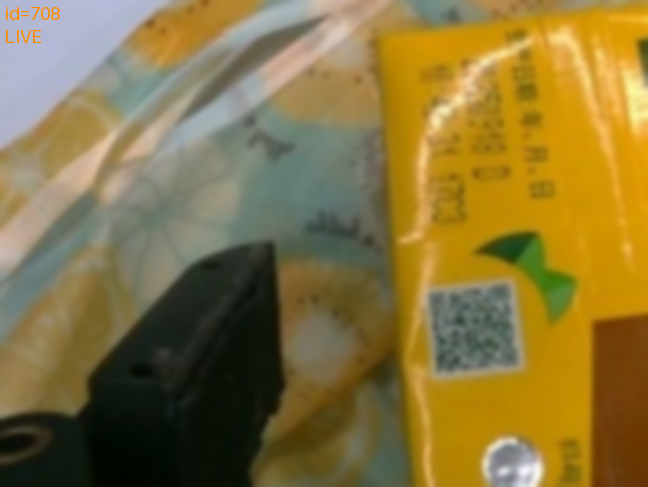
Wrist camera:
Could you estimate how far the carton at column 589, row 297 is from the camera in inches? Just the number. 3.0
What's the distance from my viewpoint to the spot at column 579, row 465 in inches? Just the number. 2.9
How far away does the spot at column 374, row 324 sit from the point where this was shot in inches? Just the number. 6.3
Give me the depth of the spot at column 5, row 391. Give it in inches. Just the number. 5.9
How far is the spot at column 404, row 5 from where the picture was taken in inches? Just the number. 7.7
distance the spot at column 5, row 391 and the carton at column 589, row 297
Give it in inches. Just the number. 4.6
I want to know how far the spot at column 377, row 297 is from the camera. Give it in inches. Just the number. 6.4
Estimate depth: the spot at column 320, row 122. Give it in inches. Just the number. 7.3
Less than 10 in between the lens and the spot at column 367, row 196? yes
